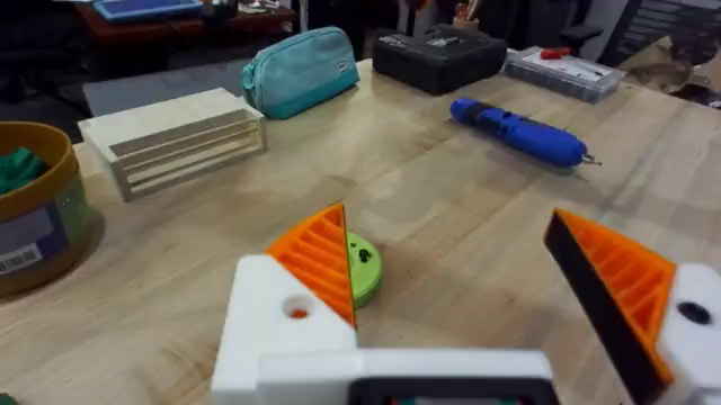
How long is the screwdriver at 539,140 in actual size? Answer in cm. 21.3 centimetres
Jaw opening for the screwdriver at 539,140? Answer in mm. 43 millimetres
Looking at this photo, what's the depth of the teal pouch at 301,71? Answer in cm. 63.2 centimetres
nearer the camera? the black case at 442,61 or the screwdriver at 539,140 the screwdriver
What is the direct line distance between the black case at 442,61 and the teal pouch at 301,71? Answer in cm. 24.5 centimetres
